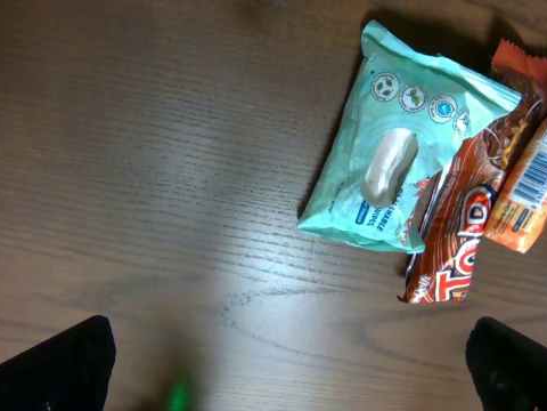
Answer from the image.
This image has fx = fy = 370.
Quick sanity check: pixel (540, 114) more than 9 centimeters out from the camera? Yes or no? yes
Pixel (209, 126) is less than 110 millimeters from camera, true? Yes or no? no
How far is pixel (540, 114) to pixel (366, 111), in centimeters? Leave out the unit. 9.8
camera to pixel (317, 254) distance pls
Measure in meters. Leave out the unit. 0.263
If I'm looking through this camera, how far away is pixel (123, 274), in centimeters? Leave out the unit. 27.3
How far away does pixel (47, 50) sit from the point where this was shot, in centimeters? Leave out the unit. 20.2
